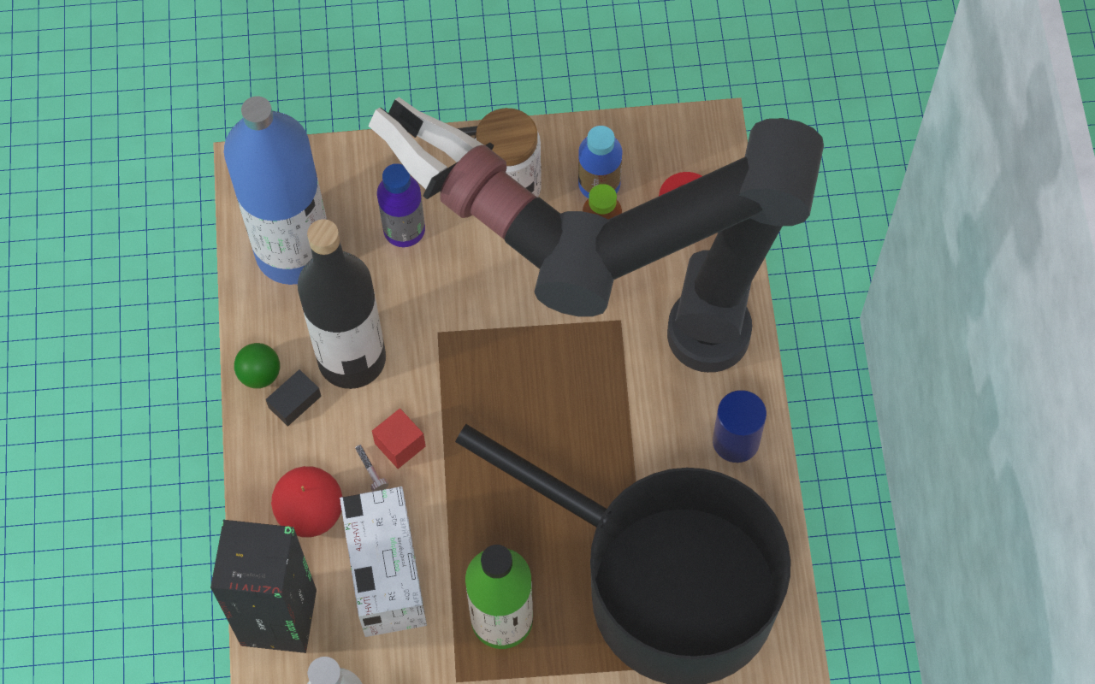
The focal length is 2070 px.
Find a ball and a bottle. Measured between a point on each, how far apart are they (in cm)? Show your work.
Ball: at (257, 365), depth ≈ 222.7 cm
Bottle: at (400, 207), depth ≈ 225.4 cm
Difference in the image plane ≈ 23.0 cm
Depth difference = 225.4 - 222.7 = 2.7 cm
Distance = sqrt(difference in the image plane^2 + depth difference^2) = sqrt(23.0^2 + 2.7^2) = 23.2 cm
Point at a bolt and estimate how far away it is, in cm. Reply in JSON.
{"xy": [371, 471], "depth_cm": 221.4}
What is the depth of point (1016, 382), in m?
2.187
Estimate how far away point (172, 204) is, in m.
3.141
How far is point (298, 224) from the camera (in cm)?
220.0
